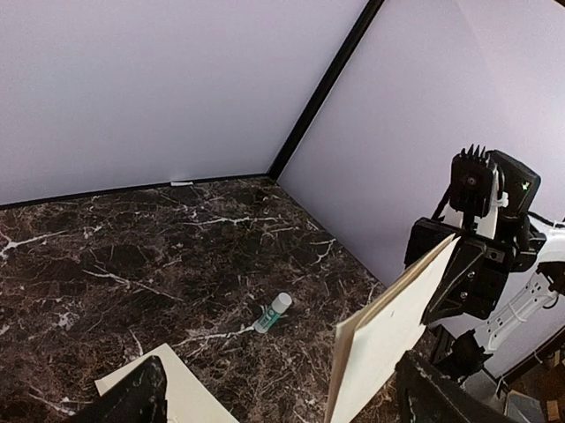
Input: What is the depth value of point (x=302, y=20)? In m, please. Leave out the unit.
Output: 0.636
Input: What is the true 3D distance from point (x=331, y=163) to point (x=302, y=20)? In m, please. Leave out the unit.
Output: 0.439
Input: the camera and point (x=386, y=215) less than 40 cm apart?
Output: No.
